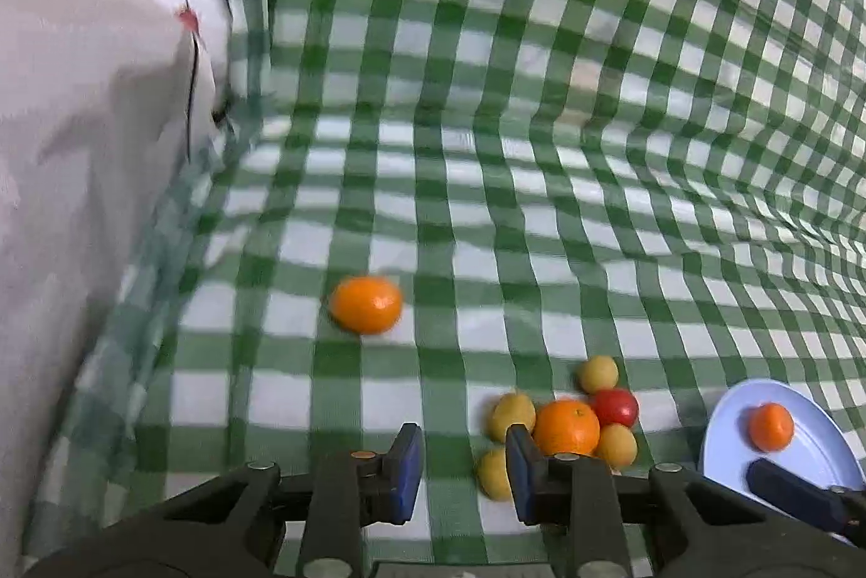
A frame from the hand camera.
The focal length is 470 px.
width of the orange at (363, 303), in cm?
Approximately 4.2 cm.
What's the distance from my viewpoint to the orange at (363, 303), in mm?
That's 257 mm.
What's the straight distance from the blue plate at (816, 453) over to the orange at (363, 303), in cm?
About 36.7 cm, straight-line.
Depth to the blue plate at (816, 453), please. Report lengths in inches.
About 11.5 in.
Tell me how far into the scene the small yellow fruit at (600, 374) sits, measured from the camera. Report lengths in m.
The camera is 0.287 m from the small yellow fruit at (600, 374).
